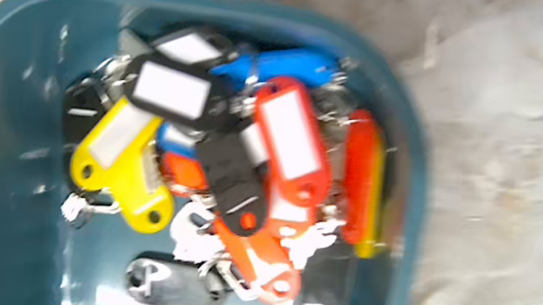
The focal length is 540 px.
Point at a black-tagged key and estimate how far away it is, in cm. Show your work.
Pixel: (162, 282)
Edges: (125, 272), (226, 296)
Span in the image = √((226 - 125)² + (296 - 272)²) = 104 px
Actual span ≈ 4.9 cm
Distance from the camera = focal length · actual span / span in the image = 540 · 4.9 / 104 = 25.4 cm
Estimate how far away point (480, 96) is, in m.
0.209
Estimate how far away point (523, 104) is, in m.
0.205
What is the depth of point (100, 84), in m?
0.239
